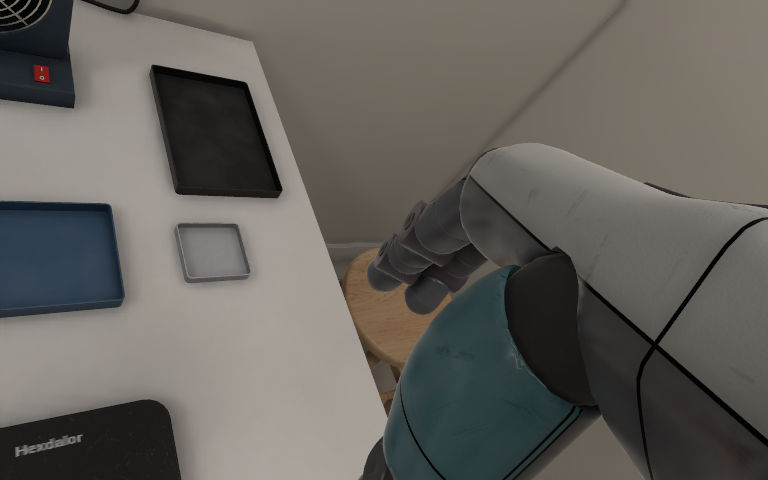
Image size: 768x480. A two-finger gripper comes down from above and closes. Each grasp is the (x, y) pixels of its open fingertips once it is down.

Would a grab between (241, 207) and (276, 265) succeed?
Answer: No

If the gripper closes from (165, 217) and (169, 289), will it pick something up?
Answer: No

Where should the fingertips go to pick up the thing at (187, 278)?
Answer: [[169, 254], [251, 251]]

